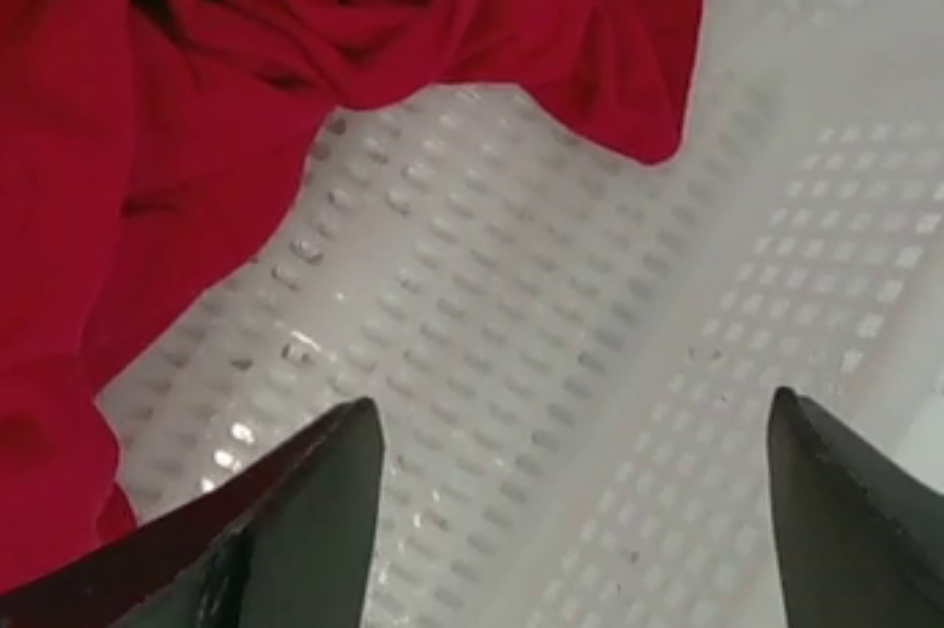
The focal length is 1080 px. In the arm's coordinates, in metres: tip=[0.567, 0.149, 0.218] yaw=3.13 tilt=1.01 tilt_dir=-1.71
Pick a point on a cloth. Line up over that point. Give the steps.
Cloth: at (56, 67)
Going straight down, the gripper lands at: (447, 419)
Gap right in the image ≈ -0.092 m
Gap up in the image ≈ 0.074 m
Image right, in the arm's axes = (cos(yaw), sin(yaw)) = (cos(3.13), sin(3.13)) = (-1.000, 0.012)
Image up, in the arm's axes = (-sin(yaw), cos(yaw)) = (-0.012, -1.000)
Move = gap right × image right + gap up × image up = -0.092 × (-1.000, 0.012) + 0.074 × (-0.012, -1.000) = (0.091, -0.075) m
Goal = tip + move = (0.567, 0.149) + (0.091, -0.075) = (0.658, 0.074) m
Length of the move = √(0.091² + (-0.075)²) = 0.118 m
Lined up before moving (within 0.02 m)? 0.118 ≥ 0.02, so no
